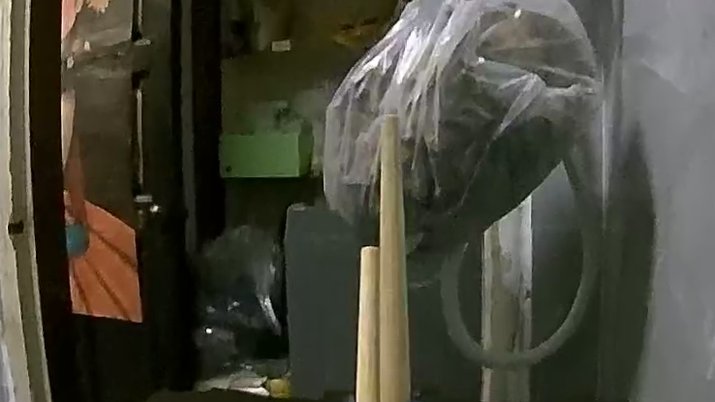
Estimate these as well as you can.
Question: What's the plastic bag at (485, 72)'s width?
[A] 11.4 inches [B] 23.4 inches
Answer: [A]

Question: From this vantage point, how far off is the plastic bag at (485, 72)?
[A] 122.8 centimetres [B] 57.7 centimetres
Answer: [B]

